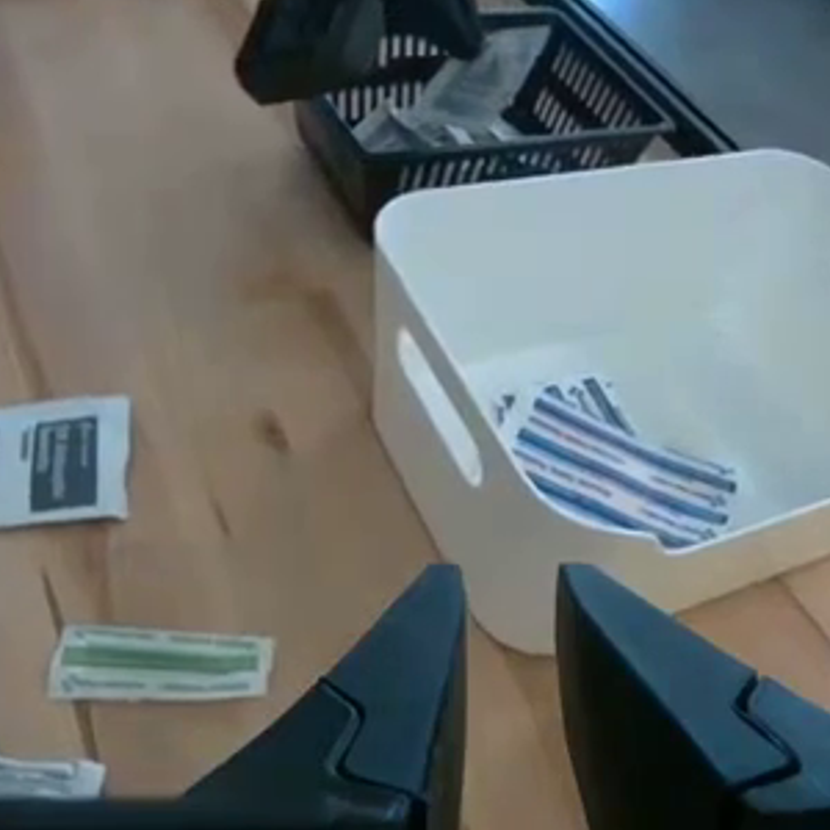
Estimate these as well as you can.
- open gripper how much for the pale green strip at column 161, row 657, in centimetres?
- About 2.1 cm across.
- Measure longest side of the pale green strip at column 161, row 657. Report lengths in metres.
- close to 0.061 m
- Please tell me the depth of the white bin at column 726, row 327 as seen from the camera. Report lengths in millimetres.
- The camera is 389 mm from the white bin at column 726, row 327.
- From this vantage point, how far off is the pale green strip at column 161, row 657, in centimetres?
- It's 25.9 cm away.
